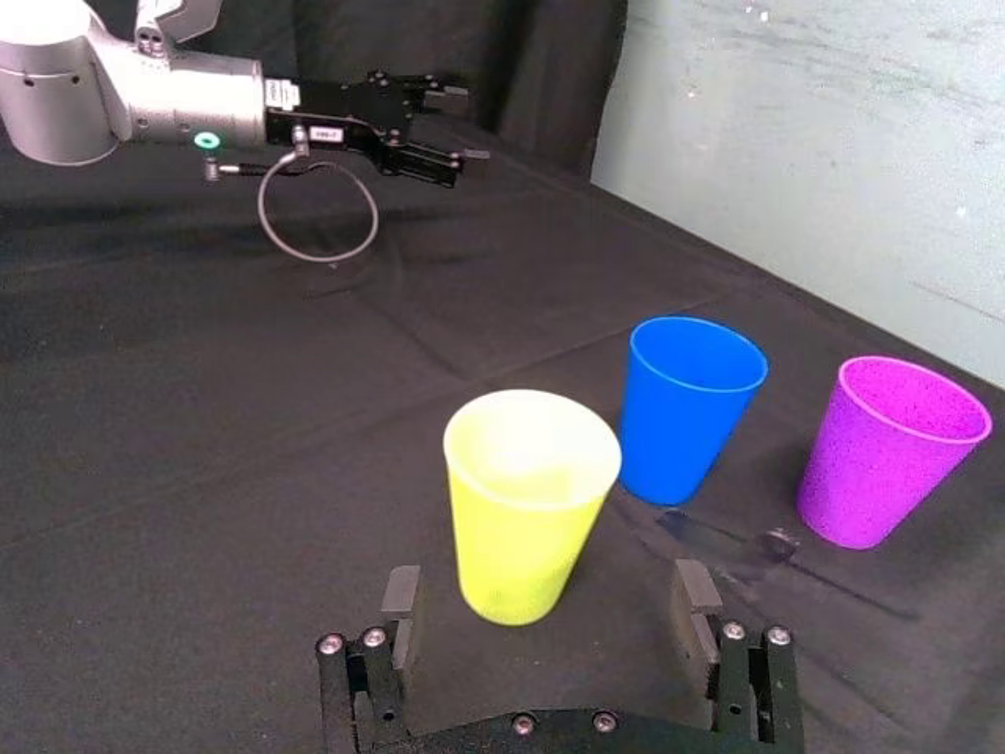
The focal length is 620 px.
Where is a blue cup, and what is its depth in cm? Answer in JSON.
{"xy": [679, 424], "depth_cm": 27.9}
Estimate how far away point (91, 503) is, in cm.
28.1
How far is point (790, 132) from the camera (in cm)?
78.3
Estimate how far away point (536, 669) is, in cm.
24.0
